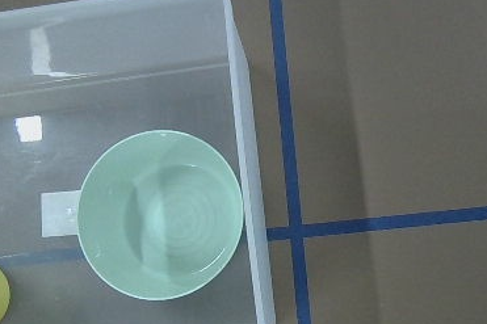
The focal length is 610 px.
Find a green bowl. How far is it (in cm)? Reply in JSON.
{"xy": [160, 211], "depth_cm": 47.8}
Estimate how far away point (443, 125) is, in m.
0.47
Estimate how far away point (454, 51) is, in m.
0.47
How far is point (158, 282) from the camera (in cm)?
46.4
